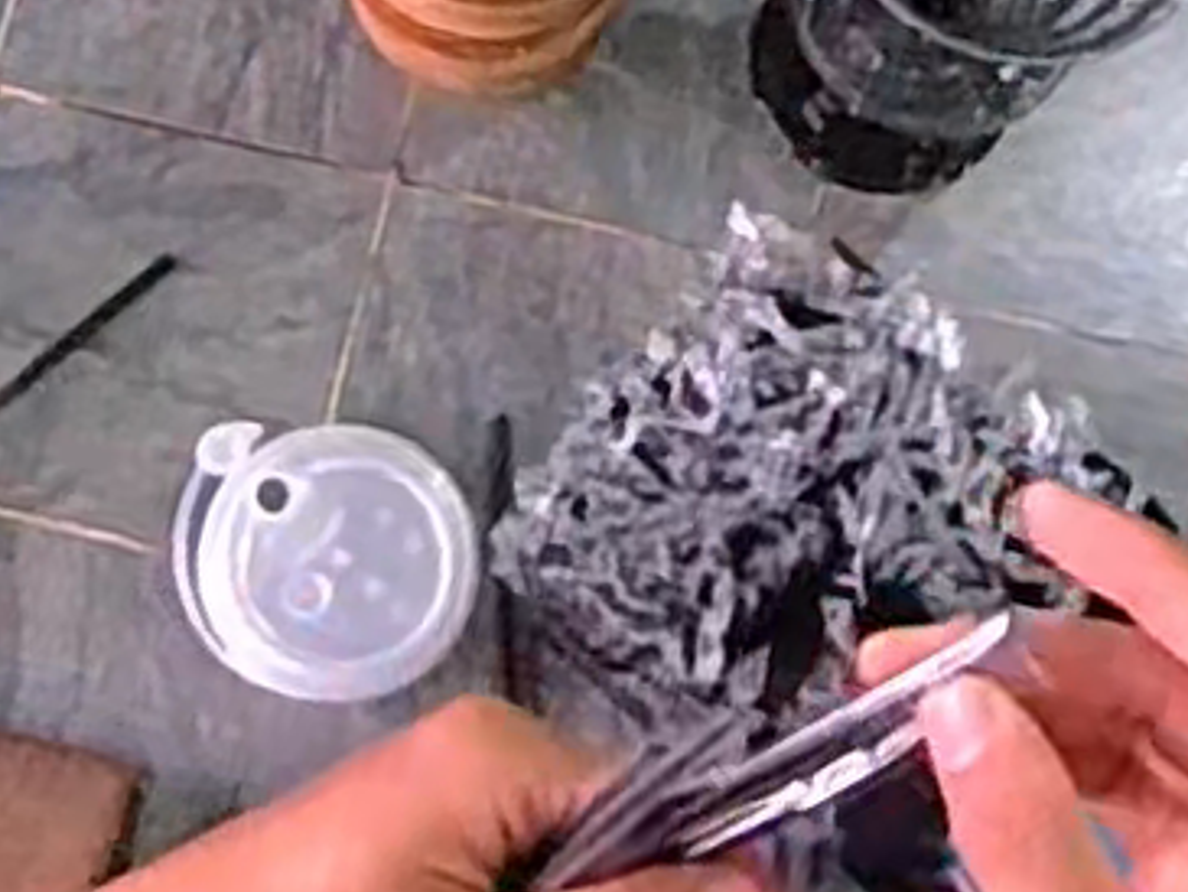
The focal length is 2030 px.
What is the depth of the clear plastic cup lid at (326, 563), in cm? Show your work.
Edge pixels: (170, 563), (481, 563)
True size ≈ 10.1 cm
Apparent size = 481 − 170 = 311 px
Depth = focal length × true size ÷ apparent size = 2030 × 10.1 ÷ 311 = 65.9 cm
